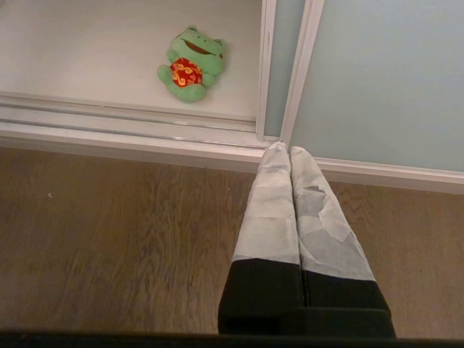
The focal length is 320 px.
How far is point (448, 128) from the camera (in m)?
0.557
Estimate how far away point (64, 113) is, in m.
0.728
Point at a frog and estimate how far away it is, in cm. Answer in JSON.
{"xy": [195, 52], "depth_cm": 70.7}
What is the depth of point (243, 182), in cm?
74.8
